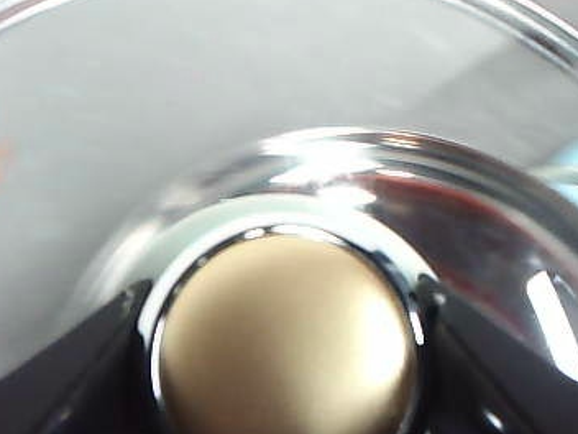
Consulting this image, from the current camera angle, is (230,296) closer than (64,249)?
Yes

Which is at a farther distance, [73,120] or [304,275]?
[73,120]

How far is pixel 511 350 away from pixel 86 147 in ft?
0.46

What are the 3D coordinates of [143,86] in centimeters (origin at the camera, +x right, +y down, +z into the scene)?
(-4.3, -3.8, 21.6)

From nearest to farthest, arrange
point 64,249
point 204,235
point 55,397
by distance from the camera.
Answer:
point 55,397 → point 204,235 → point 64,249

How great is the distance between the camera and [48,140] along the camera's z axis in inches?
8.09

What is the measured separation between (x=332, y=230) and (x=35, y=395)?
4.5 cm

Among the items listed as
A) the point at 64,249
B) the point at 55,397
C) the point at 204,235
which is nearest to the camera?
the point at 55,397

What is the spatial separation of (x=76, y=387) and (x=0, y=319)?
0.11 m

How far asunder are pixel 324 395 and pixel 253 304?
0.01 meters

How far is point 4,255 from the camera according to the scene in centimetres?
19.5

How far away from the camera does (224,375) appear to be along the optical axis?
4.01 inches

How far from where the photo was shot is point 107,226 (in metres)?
0.20

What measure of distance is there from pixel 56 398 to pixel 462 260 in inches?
4.51

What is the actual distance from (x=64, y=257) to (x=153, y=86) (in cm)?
5.7

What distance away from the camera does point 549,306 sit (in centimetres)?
17.5

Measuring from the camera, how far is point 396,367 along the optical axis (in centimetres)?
10.3

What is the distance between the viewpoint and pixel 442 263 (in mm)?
182

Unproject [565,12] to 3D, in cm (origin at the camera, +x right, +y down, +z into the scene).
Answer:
(22.4, -16.5, 59.5)

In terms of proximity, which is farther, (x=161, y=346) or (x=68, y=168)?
(x=68, y=168)

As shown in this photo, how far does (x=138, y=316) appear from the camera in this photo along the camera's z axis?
11.5 cm

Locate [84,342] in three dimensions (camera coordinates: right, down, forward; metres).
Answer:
(-0.028, 0.017, 0.106)

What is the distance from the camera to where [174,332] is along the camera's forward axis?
0.10 meters
